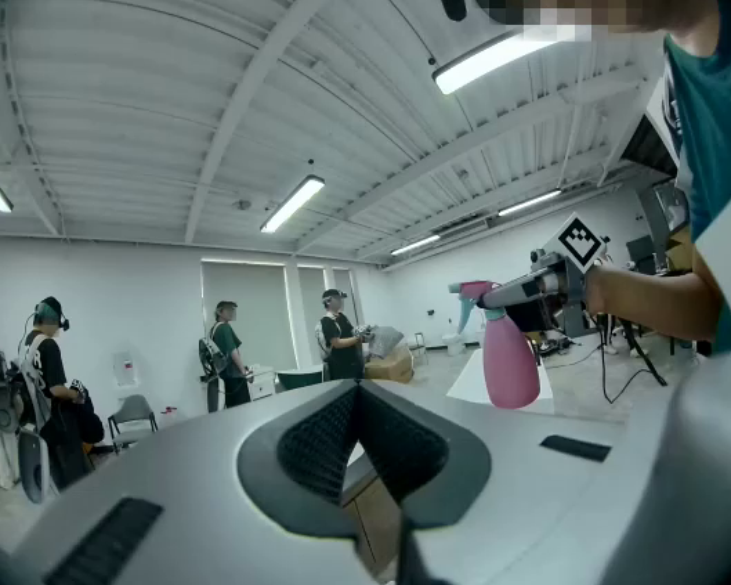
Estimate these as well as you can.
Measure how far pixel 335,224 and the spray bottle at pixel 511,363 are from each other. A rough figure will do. Approx. 3.2 m
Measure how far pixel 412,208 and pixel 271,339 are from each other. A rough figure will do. Approx. 3.4 m
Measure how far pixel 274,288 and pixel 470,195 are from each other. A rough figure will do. Approx. 4.0 m
